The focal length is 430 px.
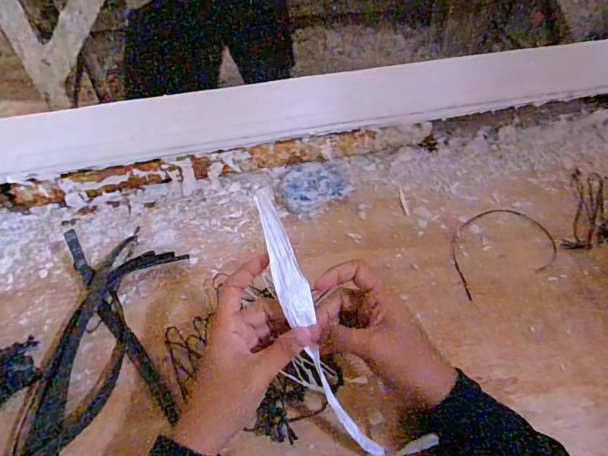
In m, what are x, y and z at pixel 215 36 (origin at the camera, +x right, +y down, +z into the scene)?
(-0.223, -0.483, 1.094)

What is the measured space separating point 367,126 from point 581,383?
38.0 centimetres

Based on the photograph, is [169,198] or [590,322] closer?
[590,322]

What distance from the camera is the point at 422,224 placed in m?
0.546

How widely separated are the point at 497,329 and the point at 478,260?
0.087 m

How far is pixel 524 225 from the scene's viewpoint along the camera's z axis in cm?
55.0

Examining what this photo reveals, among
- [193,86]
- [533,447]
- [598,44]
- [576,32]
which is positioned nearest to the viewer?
[533,447]

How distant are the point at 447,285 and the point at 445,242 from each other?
6.1 cm

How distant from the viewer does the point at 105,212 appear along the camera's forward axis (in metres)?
0.550

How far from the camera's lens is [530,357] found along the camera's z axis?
43.9 cm

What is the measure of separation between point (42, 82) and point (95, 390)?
1226mm

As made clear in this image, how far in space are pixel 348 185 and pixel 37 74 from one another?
117.7cm

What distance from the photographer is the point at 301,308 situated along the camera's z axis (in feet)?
1.139

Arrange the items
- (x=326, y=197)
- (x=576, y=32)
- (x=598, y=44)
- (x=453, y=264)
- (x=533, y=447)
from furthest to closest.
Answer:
1. (x=576, y=32)
2. (x=598, y=44)
3. (x=326, y=197)
4. (x=453, y=264)
5. (x=533, y=447)

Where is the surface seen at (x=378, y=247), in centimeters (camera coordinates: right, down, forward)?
(9.0, 2.4, 52.3)

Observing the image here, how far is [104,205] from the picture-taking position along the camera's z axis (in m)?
0.558

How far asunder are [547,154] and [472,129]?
0.362 ft

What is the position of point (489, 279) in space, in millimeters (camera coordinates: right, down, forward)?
(212, 58, 498)

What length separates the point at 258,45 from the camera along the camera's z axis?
1117 millimetres

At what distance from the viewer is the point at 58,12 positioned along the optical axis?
3.934ft

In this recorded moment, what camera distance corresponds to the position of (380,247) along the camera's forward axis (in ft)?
1.718

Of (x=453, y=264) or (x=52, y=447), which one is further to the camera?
(x=453, y=264)

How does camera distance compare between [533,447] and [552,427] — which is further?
[552,427]
